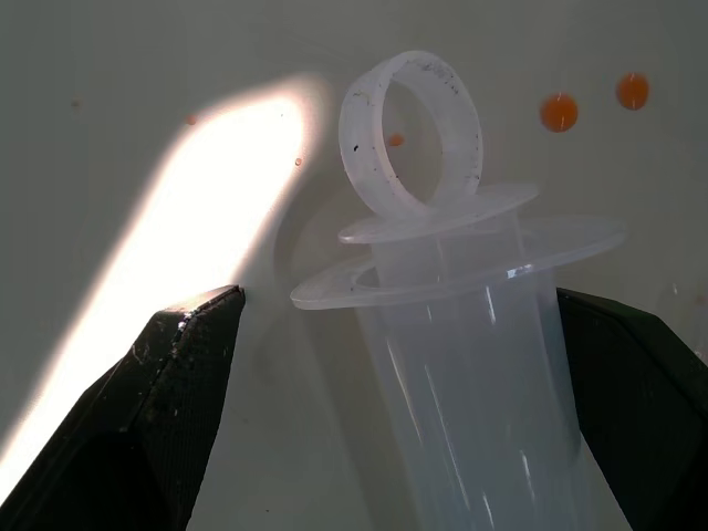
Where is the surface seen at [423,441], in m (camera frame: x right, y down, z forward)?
(0.014, 0.035, 0.088)

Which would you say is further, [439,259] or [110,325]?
[110,325]

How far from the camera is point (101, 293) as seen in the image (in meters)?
0.099

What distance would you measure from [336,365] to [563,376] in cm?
4.9

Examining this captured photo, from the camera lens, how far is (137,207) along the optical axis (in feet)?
0.319

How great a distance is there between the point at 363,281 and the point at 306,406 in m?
0.037

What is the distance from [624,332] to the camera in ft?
0.232

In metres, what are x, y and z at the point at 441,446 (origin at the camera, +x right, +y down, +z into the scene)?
(0.018, 0.036, 0.087)

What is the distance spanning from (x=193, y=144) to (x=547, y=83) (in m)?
0.081

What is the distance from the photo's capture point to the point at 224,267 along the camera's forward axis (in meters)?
0.101

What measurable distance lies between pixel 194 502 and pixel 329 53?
92mm

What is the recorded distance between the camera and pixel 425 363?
0.083 metres

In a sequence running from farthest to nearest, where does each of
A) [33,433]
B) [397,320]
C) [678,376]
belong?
[33,433], [397,320], [678,376]

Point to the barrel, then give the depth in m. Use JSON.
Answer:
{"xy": [477, 376], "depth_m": 0.081}

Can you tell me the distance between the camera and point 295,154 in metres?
0.098

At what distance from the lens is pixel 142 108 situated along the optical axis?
9.4 centimetres

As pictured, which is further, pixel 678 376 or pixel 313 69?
pixel 313 69

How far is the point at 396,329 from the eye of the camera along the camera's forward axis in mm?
84
